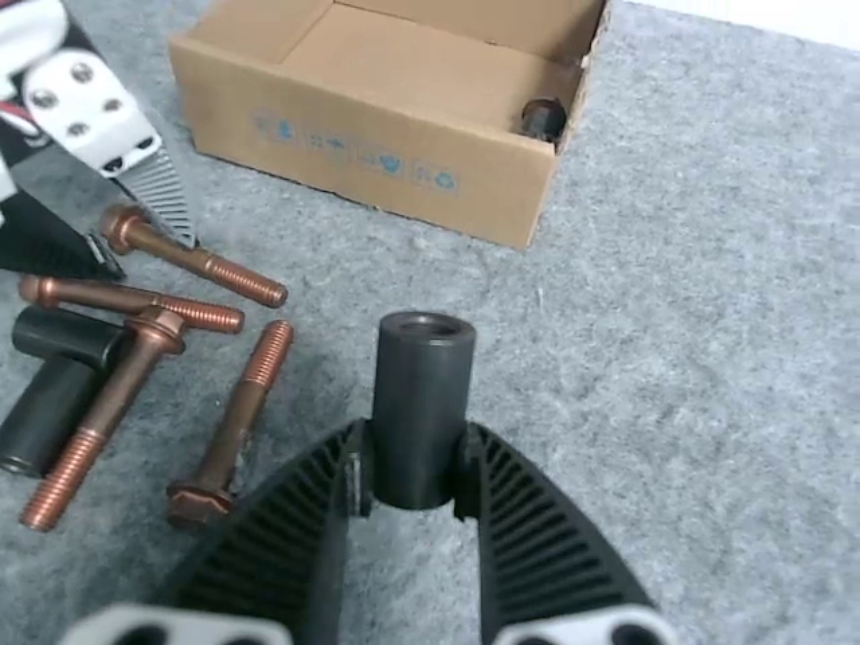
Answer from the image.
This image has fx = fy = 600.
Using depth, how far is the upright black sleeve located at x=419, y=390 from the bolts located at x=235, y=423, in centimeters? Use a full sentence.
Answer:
Going straight from the upright black sleeve located at x=419, y=390 to the bolts located at x=235, y=423 covers 9.2 cm.
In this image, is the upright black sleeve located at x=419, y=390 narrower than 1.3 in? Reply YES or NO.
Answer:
YES.
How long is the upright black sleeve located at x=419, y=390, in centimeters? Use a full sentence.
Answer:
Tip to tip, the upright black sleeve located at x=419, y=390 measures about 4.1 cm.
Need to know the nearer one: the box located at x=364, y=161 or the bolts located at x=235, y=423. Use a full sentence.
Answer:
In the comparison between the box located at x=364, y=161 and the bolts located at x=235, y=423, the closer to the camera is the bolts.
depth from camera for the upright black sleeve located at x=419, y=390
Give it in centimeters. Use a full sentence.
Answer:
The distance between the lens and the upright black sleeve located at x=419, y=390 is 11.8 cm.
